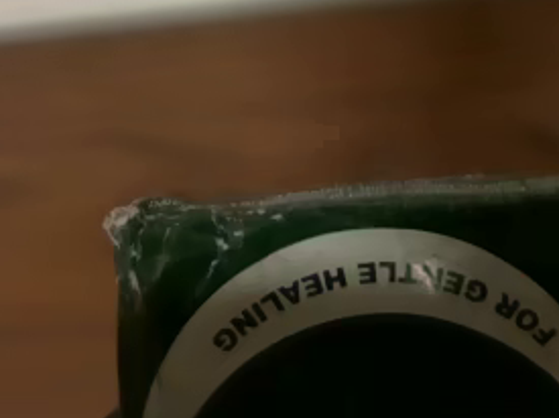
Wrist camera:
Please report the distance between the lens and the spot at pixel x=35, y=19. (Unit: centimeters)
31
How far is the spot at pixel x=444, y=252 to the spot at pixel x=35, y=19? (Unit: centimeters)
28
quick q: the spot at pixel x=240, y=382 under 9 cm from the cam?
yes
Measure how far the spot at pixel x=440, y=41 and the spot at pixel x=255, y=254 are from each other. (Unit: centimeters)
23
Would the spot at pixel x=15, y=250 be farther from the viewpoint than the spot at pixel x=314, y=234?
yes
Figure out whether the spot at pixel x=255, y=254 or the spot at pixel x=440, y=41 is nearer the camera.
spot at pixel x=255, y=254
